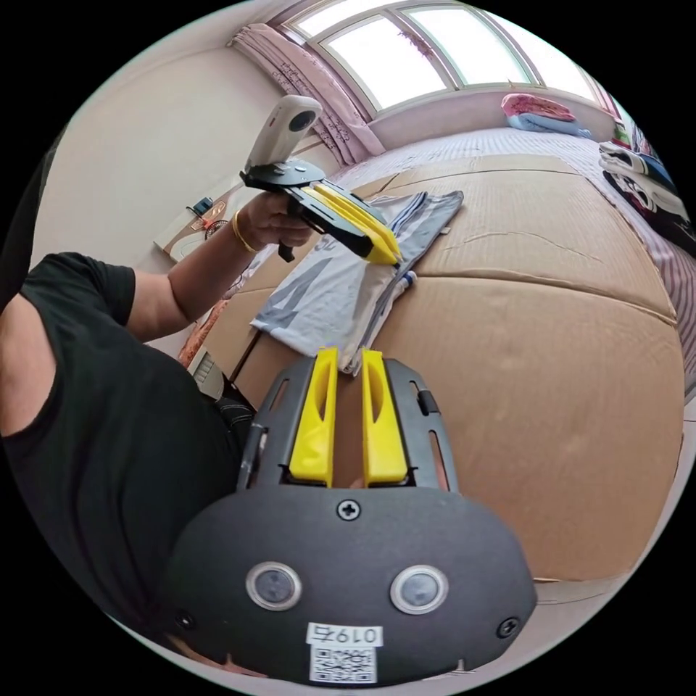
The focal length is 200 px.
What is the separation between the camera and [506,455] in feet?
0.552

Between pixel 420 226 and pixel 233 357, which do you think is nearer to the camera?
pixel 420 226

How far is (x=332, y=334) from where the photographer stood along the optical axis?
1.362 feet

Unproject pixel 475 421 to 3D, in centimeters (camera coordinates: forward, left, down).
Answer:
(20.8, -15.5, 8.2)

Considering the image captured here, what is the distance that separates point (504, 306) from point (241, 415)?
0.604 meters

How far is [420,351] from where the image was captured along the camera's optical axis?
0.978 ft

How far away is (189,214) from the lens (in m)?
1.485

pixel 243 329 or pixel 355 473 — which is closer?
pixel 355 473

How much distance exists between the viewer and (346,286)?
482mm

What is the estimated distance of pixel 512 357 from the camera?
0.703 feet

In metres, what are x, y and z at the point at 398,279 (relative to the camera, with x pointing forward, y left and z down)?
(0.346, -0.092, -0.133)

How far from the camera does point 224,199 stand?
167.8 centimetres

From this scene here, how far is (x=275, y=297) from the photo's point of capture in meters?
0.684

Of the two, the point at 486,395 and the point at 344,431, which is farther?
the point at 344,431

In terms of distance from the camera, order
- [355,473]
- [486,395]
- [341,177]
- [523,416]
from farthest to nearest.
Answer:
[341,177] > [355,473] > [486,395] > [523,416]

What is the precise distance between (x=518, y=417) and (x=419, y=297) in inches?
10.08

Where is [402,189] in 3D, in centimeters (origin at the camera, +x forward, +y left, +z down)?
(76.3, -26.3, -77.9)

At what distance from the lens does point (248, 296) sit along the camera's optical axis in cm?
98.9

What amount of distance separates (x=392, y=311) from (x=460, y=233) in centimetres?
27.6

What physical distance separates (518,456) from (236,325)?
3.334 ft

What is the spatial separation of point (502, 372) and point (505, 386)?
1.9 centimetres

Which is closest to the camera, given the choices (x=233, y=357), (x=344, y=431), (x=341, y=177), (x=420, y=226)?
(x=344, y=431)

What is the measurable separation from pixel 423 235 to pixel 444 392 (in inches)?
15.40
